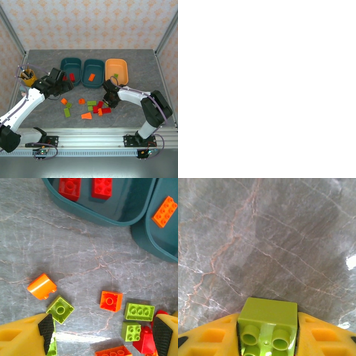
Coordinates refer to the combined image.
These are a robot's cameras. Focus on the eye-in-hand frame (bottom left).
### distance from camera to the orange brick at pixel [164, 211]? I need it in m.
That's 0.308m.

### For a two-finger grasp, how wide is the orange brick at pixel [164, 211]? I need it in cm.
Approximately 3.2cm.

